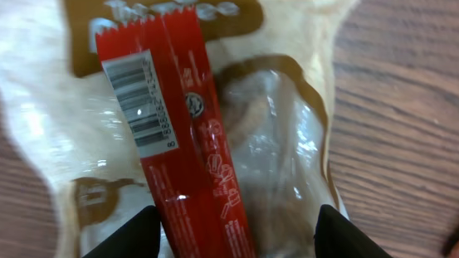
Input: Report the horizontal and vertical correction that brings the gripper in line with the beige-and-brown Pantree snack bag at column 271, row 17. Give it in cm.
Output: right by 1.6 / up by 6.3
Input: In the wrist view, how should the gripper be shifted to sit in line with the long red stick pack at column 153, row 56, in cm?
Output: left by 2.3 / up by 5.5
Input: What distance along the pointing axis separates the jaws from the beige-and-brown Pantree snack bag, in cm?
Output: 5.0
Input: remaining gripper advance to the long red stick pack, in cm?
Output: 0.8
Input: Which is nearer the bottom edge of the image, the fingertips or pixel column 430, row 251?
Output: pixel column 430, row 251
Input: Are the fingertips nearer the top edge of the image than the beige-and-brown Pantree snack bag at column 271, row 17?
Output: no
